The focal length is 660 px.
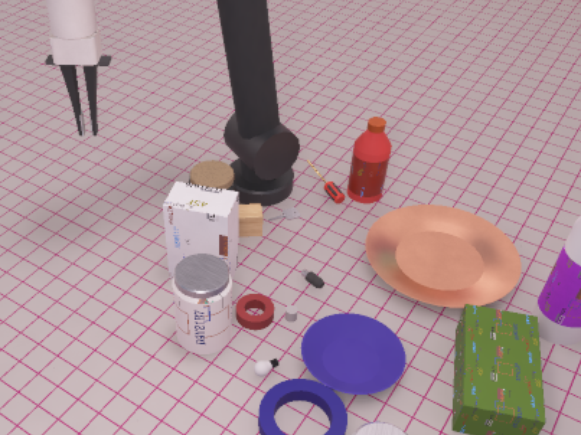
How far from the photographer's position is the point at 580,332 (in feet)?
3.287

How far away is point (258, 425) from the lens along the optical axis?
2.832ft

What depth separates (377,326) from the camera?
993 mm

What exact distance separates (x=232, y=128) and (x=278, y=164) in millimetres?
103

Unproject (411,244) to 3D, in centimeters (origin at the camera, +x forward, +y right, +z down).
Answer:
(116.1, 20.1, 4.7)

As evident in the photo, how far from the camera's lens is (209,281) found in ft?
2.895

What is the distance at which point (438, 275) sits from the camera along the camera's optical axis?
1.106m

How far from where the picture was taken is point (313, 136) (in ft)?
4.604

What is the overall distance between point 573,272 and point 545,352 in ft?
0.448

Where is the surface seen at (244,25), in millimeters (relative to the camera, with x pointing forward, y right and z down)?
(1000, -70, -280)

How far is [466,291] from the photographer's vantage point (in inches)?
42.47

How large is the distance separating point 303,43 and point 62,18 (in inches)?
36.92

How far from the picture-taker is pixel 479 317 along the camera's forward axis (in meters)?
0.966

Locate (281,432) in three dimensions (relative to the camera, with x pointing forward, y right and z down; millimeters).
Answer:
(839, -11, 276)

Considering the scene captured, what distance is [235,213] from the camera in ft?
3.298
